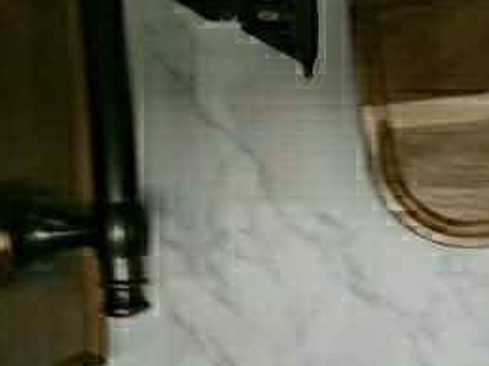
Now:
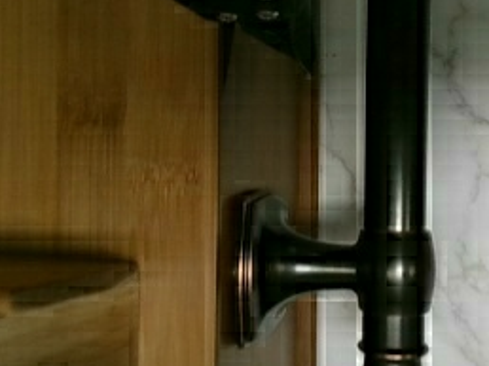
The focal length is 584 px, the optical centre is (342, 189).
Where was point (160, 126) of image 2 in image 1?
out of view
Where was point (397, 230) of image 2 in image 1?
[113, 201]
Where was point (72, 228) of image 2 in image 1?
out of view
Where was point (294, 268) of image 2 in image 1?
[45, 233]
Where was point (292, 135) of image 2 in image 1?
[65, 145]
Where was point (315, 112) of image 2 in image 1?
hidden
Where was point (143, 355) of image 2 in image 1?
out of view
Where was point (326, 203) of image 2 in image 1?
hidden
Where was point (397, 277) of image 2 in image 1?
[117, 233]
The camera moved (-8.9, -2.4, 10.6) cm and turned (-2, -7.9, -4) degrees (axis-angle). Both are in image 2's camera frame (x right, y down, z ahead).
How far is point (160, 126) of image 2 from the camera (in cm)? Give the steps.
Match in image 1: out of view, so can't triangulate
Depth by eye: about 16.1 cm
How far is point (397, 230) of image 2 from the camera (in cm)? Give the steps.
Match in image 1: (113, 201)
Lens distortion: small
With the camera's turn undone = (113, 201) rotated by (2, 7.9, 4) degrees = (202, 168)
Shift in x = 202 - 397 = -195 px
Pixels from centre = 202 - 342 = -140 px
Depth = (focal length * move right - pixels from centre * move ahead) / shift = (584 * (-8.9) - (-140) * 10.6) / (-195) = (-5197.6 - (-1484)) / (-195) = -3713.6 / (-195) = 19.0 cm
